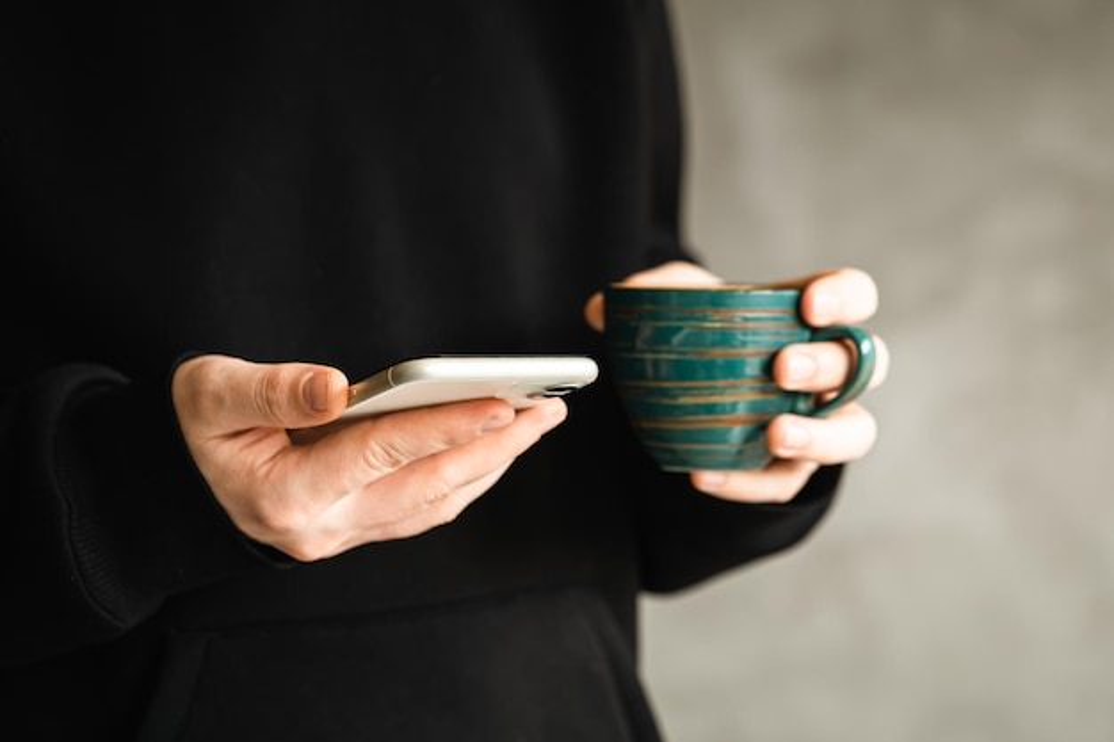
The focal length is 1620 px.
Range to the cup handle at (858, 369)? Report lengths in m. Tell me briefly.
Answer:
In camera coordinates, the cup handle at (858, 369) has a depth of 0.768 metres.
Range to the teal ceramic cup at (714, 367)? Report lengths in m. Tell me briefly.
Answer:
In camera coordinates, the teal ceramic cup at (714, 367) has a depth of 0.757 metres.
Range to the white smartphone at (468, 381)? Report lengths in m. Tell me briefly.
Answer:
In camera coordinates, the white smartphone at (468, 381) has a depth of 0.617 metres.
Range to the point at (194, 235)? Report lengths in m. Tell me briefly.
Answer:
In camera coordinates, the point at (194, 235) has a depth of 0.837 metres.
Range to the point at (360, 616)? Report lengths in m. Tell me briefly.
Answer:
In camera coordinates, the point at (360, 616) has a depth of 0.853 metres.
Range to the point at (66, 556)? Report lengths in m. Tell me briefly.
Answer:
In camera coordinates, the point at (66, 556) has a depth of 0.737 metres.
